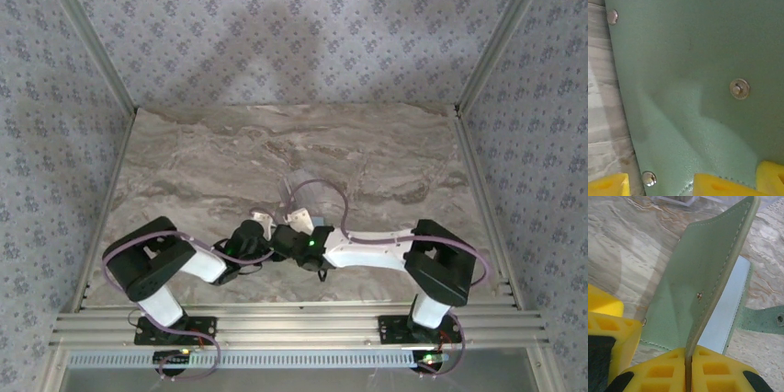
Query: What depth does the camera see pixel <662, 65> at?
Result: 4.1 in.
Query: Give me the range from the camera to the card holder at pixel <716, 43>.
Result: It's roughly 3.6 in from the lens.
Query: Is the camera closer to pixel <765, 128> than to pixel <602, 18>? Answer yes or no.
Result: Yes.
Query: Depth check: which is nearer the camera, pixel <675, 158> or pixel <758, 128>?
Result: Pixel <758, 128>, I think.
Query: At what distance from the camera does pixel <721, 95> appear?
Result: Around 3.8 in.
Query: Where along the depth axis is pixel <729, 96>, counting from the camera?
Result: Somewhere near 3.7 in.
